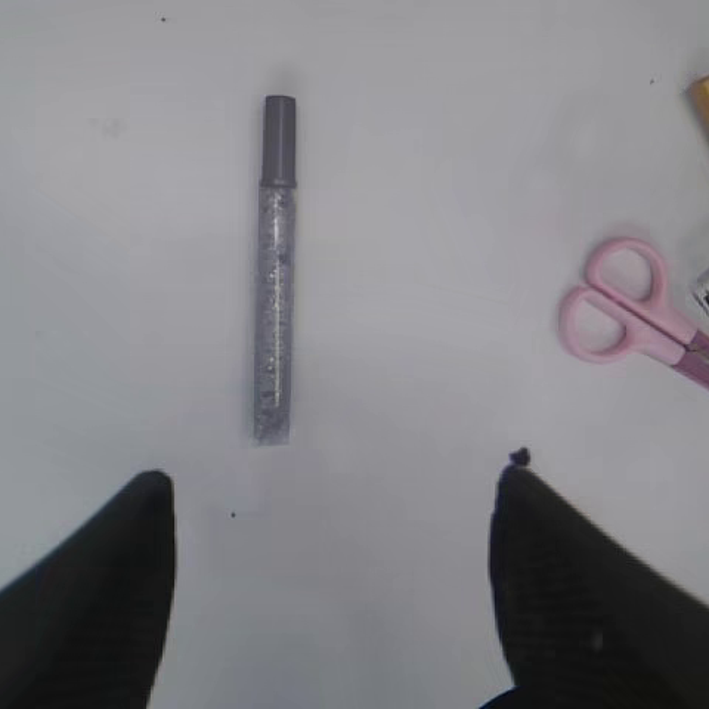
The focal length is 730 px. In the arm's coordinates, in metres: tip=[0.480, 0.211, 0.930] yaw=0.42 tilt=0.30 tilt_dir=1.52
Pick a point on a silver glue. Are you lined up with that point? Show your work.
Silver glue: pixel (276, 266)
Where the gripper would land: (271, 386)
Offset right in the image ≈ 0.001 m
Offset up in the image ≈ 0.044 m
Image right, in the arm's axes = (cos(yaw), sin(yaw)) = (cos(0.42), sin(0.42)) = (0.913, 0.408)
Image up, in the arm's axes = (-sin(yaw), cos(yaw)) = (-0.408, 0.913)
Move = offset right * image right + offset up * image up = 0.001 * (0.913, 0.408) + 0.044 * (-0.408, 0.913) = (-0.017, 0.041) m
Goal = tip + move = (0.480, 0.211) + (-0.017, 0.041) = (0.463, 0.252) m
Length of the move = sqrt((-0.017)^2 + 0.041^2) = 0.044 m
Lined up (within 0.02 m)? 0.044 >= 0.02, so no
